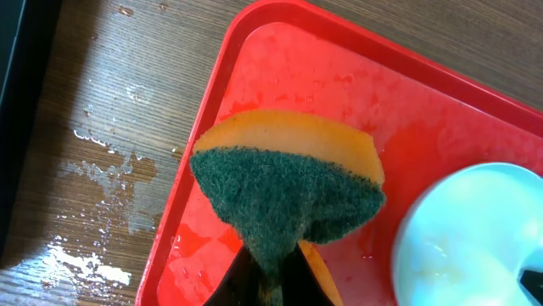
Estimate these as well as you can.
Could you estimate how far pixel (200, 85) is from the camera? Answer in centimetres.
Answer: About 21.9cm
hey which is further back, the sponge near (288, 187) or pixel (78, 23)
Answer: Pixel (78, 23)
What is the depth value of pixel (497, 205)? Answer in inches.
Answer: About 10.3in
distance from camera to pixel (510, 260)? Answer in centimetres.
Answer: About 27.1cm
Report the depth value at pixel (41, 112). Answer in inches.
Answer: About 8.0in
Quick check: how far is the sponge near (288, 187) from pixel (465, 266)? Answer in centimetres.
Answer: About 28.3cm
